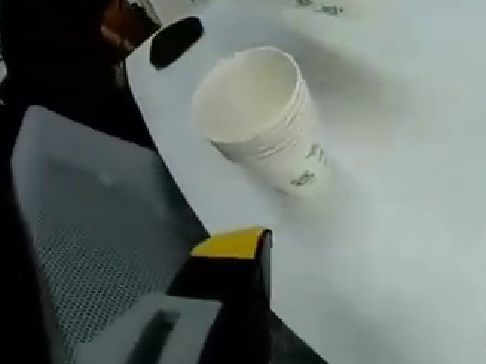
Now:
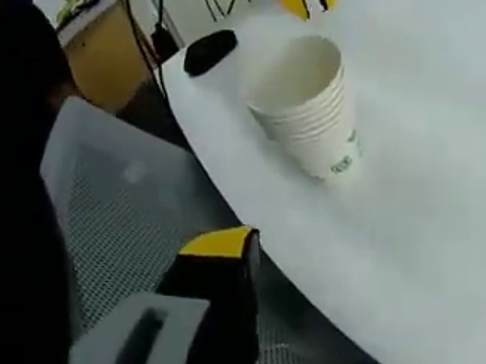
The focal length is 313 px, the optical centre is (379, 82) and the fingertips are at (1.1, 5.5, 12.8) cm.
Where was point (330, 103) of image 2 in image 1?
[286, 124]
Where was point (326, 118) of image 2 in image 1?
[282, 139]
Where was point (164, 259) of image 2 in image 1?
[134, 266]
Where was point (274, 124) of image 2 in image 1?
[227, 146]
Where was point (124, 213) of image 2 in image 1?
[90, 225]
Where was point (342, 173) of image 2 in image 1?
[304, 186]
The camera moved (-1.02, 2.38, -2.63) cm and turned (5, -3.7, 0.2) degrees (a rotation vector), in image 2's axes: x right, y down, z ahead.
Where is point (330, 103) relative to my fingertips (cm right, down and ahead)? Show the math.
Match in image 1: (286, 124)
Lens distortion: small
Without the rotation = (286, 124) rotated by (-5, 3.7, -0.2) degrees = (307, 152)
Shift in y = 152 - 103 = 49 px
Pixels from centre = 152 - 82 = 70 px
Depth = (focal length * move down - pixels from centre * move ahead) / shift = (313 * 2.38 - 70 * (-2.63)) / 49 = (744.94 - (-184.1)) / 49 = 929.04 / 49 = 19.0 cm
Right of the camera = (x - centre x) * depth / focal length = (330 - 379) * 19.0 / 313 = -3.0 cm
Down from the camera = (y - centre y) * depth / focal length = (103 - 82) * 19.0 / 313 = 1.3 cm
From the fingertips = (right, down, depth) - fingertips = (-3.0, 1.3, 19.0) - (1.1, 5.5, 12.8) = (-4.1, -4.2, 6.2) cm
If I closed now, would that point be between the fingertips? no
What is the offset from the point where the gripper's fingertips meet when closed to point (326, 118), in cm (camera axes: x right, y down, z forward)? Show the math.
Match in image 1: (282, 139)
Lens distortion: small
Without the rotation = (282, 139) rotated by (-5, 3.7, -0.2) degrees = (302, 167)
Shift in y = 167 - 118 = 49 px
Pixels from centre = 167 - 82 = 85 px
Depth = (focal length * move down - pixels from centre * move ahead) / shift = (313 * 2.38 - 85 * (-2.63)) / 49 = (744.94 - (-223.55)) / 49 = 968.49 / 49 = 19.8 cm
Right of the camera = (x - centre x) * depth / focal length = (326 - 379) * 19.8 / 313 = -3.4 cm
Down from the camera = (y - centre y) * depth / focal length = (118 - 82) * 19.8 / 313 = 2.3 cm
From the fingertips = (right, down, depth) - fingertips = (-3.4, 2.3, 19.8) - (1.1, 5.5, 12.8) = (-4.5, -3.2, 7.0) cm
If I closed now, would that point be between the fingertips? no
